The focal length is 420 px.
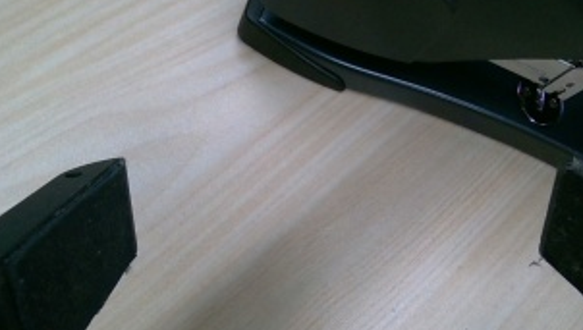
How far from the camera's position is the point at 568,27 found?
128mm

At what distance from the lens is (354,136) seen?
177 millimetres

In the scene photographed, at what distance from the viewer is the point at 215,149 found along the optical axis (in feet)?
0.537

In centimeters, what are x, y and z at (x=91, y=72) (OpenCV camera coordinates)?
(-7.7, -3.6, 16.5)

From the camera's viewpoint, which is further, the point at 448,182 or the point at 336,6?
the point at 448,182

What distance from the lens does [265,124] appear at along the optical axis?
0.171m

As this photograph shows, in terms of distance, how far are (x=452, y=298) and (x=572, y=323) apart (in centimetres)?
5.6

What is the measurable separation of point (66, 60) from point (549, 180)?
0.213 meters

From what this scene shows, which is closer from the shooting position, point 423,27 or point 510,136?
point 423,27

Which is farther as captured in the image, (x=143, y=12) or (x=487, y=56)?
(x=143, y=12)

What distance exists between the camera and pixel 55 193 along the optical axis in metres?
0.075

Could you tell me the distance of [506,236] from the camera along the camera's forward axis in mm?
175

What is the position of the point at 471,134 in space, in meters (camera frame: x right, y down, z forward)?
(0.083, -0.014, 0.190)

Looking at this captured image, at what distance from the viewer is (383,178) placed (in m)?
0.173

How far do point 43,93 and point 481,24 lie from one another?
0.517 ft

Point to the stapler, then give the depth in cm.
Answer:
(479, 29), 14.0 cm

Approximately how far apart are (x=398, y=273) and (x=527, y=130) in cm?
8.5

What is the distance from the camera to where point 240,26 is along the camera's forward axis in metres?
0.179
